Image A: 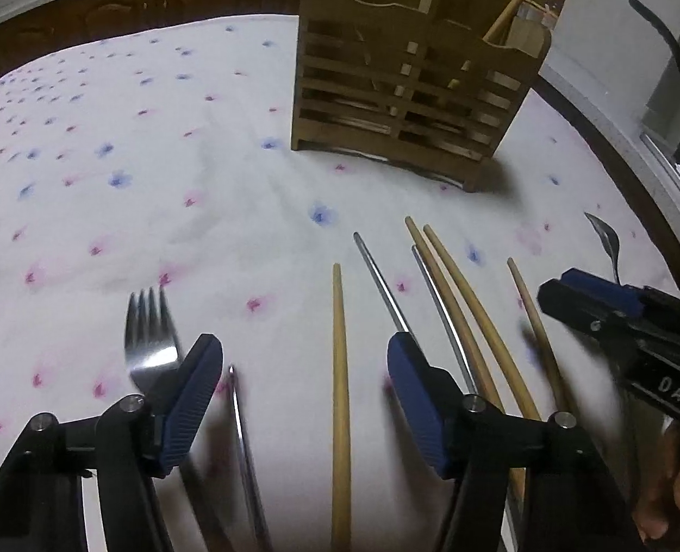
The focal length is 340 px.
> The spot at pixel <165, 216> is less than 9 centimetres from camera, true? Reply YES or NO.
NO
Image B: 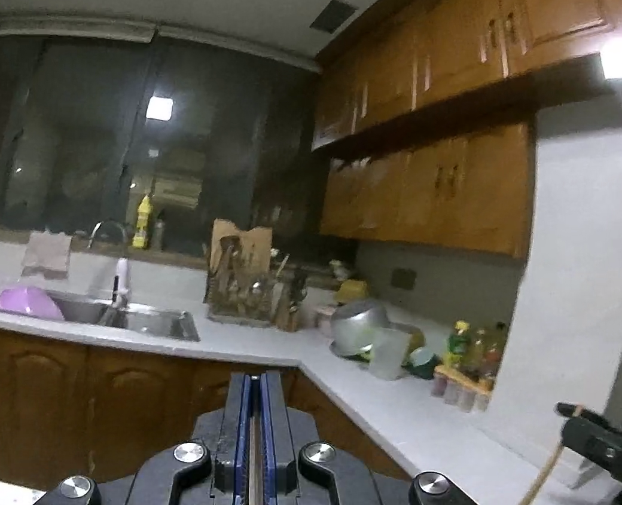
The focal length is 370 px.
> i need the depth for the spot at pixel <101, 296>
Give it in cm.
144.7 centimetres
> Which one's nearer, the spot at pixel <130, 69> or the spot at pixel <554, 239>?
the spot at pixel <554, 239>
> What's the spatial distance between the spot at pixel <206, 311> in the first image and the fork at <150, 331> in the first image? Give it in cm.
2.9 centimetres
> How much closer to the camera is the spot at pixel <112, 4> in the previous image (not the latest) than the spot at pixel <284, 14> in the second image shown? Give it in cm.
92.8 centimetres
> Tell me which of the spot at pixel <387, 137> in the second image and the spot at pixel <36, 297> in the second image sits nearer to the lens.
the spot at pixel <36, 297> in the second image
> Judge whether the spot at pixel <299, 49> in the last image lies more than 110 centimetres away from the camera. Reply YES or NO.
YES
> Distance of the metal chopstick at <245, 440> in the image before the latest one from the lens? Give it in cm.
12.5 centimetres
